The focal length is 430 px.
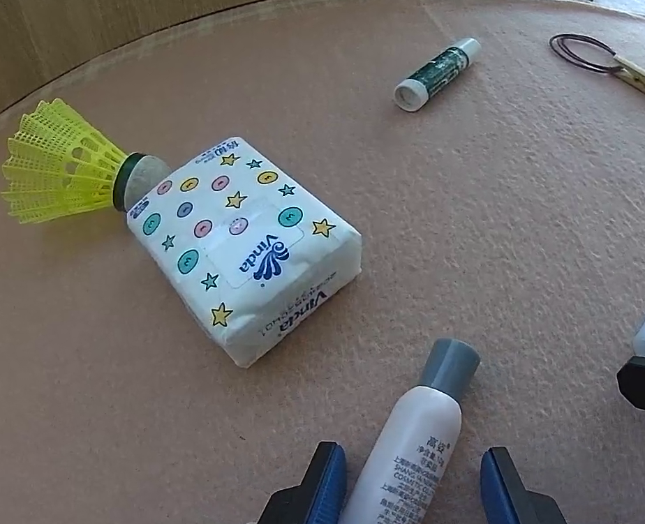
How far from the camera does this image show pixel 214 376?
139 mm

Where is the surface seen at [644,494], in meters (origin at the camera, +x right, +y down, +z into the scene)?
(0.104, 0.073, 0.095)

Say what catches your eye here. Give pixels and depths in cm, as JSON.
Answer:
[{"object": "tissue pack", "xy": [243, 247], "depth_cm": 13.0}, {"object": "green tube", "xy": [435, 72], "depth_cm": 19.5}, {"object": "grey cap", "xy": [451, 368], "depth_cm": 11.6}, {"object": "yellow shuttlecock", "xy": [62, 167], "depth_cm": 15.8}]

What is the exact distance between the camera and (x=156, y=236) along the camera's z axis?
0.457 ft

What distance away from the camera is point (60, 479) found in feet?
0.412

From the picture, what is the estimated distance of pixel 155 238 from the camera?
13.9 centimetres

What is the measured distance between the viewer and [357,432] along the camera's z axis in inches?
4.84

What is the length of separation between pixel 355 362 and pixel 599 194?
133 millimetres

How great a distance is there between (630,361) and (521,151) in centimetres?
11.3

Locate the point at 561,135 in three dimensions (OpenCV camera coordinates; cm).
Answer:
(11.4, -6.9, 18.5)

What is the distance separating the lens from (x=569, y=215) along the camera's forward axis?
0.158 m

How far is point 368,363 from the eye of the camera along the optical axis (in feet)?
0.441

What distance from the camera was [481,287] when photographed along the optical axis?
144mm

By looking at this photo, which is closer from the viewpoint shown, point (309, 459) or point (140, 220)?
point (309, 459)

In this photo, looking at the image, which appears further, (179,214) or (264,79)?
(264,79)

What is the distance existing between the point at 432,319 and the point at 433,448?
0.049 metres

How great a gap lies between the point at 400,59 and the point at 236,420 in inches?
8.19
